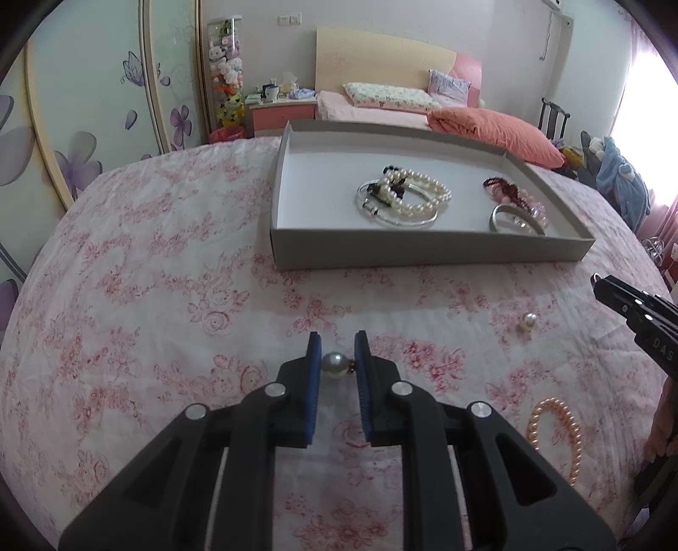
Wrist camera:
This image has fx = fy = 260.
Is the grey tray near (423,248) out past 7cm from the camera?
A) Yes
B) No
A
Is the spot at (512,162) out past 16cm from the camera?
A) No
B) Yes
B
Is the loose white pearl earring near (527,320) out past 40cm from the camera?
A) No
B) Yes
A
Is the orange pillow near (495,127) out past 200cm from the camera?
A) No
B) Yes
A
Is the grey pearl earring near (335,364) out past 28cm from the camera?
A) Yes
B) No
B
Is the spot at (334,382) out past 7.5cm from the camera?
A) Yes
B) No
A
